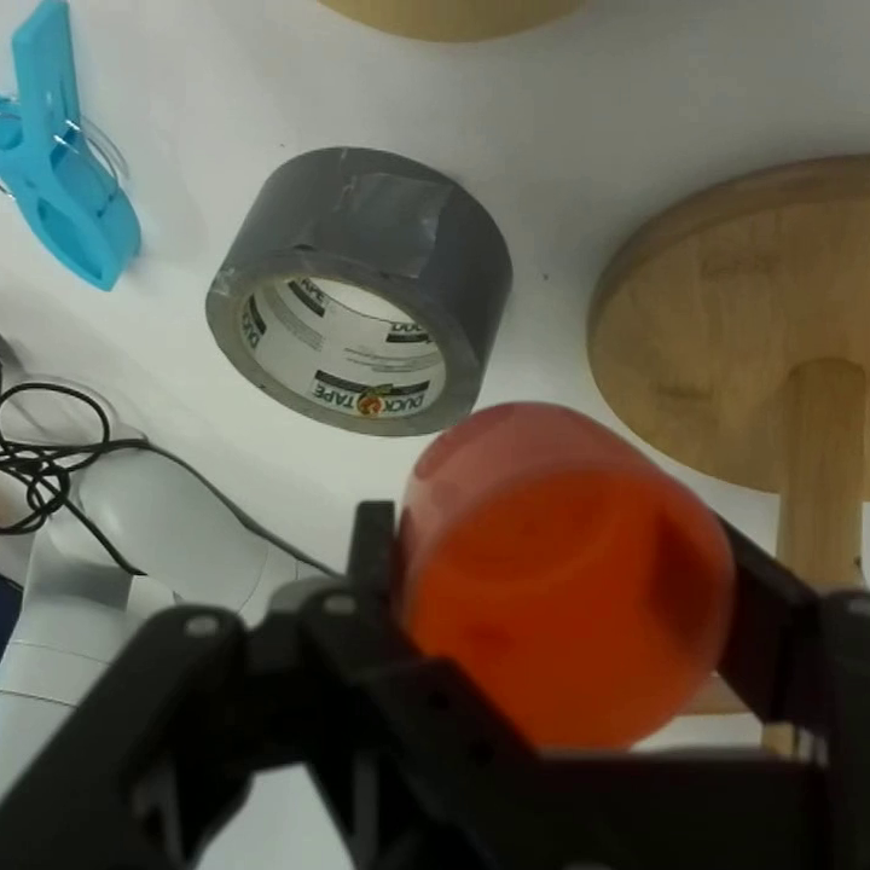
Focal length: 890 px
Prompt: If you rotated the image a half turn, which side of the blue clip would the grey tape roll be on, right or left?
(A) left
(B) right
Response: (A) left

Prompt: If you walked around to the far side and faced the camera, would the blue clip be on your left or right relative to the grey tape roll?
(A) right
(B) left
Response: (A) right

